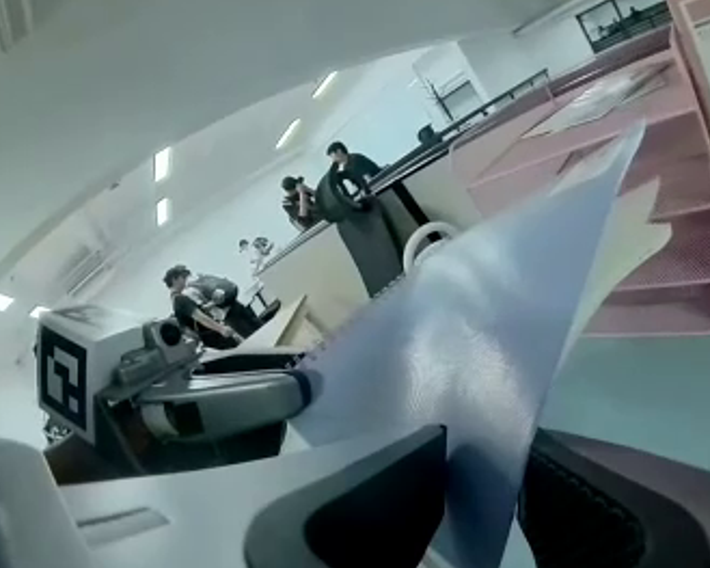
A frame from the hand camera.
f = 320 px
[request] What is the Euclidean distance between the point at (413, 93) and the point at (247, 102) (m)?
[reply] 3.118 metres
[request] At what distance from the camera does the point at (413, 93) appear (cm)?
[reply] 472.3 centimetres
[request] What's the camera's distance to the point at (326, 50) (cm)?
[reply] 286.9 centimetres
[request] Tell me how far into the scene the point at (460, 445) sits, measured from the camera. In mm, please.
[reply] 98 millimetres
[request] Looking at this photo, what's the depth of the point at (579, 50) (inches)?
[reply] 168.6 inches
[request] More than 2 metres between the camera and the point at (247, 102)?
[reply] yes
